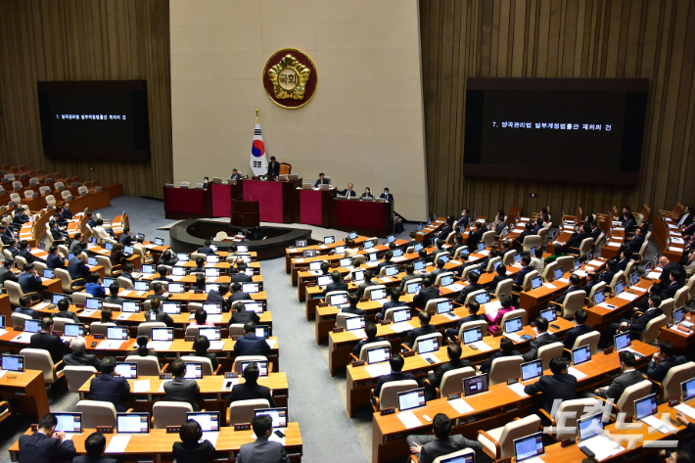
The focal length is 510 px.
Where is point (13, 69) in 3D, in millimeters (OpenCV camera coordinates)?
(-14099, -6853, 21672)

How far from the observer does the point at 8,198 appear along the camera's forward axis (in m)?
18.0

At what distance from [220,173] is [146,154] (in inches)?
142

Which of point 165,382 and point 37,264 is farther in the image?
point 37,264

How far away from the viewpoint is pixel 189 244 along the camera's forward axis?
13461 mm

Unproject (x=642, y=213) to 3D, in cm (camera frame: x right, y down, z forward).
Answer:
(846, -50, 1473)

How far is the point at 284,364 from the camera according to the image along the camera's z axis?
7.77 m

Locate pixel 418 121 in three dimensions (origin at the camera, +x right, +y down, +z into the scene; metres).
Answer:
(2.25, -3.47, 16.28)

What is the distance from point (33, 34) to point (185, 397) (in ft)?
70.7

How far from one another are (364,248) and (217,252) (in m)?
3.59

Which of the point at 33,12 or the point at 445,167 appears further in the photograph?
the point at 33,12

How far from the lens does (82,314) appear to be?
7.97 metres

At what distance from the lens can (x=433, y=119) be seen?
17.1m

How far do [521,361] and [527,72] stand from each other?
12.1 metres

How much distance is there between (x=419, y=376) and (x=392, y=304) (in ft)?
5.35

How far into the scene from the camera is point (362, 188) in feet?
57.5

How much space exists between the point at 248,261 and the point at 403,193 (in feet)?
24.0

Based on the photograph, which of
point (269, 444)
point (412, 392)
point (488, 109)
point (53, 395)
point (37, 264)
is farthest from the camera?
point (488, 109)

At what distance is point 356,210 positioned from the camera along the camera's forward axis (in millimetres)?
15344

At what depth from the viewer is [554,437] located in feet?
17.0

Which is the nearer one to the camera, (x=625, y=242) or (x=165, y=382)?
(x=165, y=382)

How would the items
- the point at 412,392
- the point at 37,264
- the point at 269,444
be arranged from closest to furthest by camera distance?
1. the point at 269,444
2. the point at 412,392
3. the point at 37,264

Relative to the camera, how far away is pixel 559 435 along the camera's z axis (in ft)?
16.6
